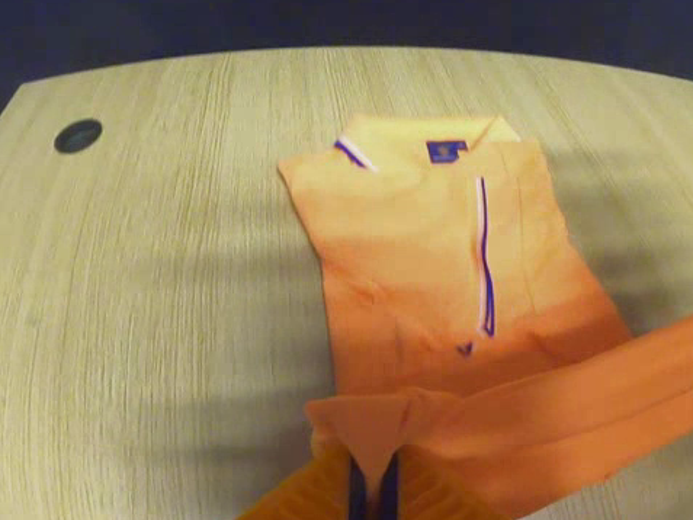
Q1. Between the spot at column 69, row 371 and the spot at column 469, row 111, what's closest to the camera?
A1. The spot at column 69, row 371.

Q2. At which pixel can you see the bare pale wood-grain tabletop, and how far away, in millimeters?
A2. column 96, row 334, 321 millimetres

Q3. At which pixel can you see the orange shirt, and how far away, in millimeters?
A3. column 445, row 262, 354 millimetres

